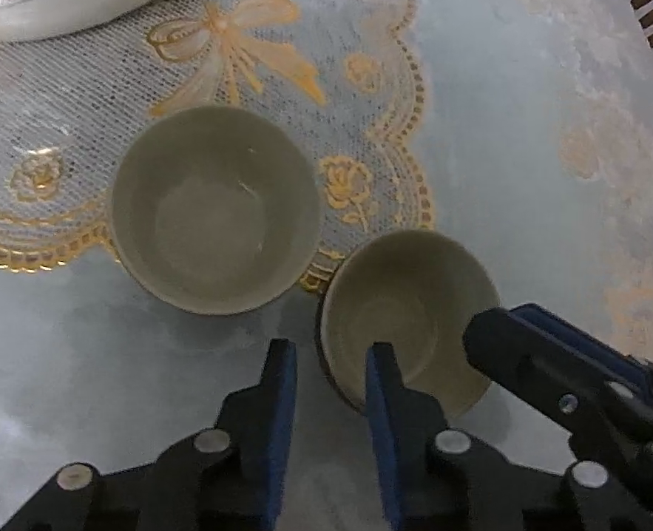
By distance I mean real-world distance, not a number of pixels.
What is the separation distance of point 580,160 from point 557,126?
0.075 ft

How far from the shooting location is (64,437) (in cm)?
11.9

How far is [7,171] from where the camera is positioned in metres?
0.128

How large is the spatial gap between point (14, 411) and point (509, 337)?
0.150 meters

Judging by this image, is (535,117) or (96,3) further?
(535,117)

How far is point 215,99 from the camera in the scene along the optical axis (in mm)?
157

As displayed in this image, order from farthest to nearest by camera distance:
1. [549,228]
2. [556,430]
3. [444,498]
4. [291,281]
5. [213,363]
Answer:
[549,228] → [556,430] → [213,363] → [291,281] → [444,498]

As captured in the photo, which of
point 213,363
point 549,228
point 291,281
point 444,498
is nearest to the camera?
point 444,498

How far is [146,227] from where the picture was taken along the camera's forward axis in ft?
0.413

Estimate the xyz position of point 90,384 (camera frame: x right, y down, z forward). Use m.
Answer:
(-0.074, 0.038, 0.125)

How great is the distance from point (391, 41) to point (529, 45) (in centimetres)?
10.0

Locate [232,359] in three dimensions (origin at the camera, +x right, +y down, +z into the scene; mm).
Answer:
(-30, 31, 142)

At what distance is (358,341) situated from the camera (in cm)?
14.4

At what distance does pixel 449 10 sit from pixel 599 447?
8.61 inches

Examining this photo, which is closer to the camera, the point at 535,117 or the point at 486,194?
the point at 486,194

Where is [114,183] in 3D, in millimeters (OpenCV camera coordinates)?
(-56, -21, 108)

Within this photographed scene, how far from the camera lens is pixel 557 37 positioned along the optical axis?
240mm

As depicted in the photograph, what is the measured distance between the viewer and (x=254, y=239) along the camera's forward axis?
0.464ft

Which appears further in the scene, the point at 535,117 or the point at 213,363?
the point at 535,117

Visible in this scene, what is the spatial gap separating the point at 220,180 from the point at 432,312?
0.271 feet

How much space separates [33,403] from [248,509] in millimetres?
95

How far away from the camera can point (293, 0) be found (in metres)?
0.178

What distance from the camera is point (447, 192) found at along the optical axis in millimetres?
181
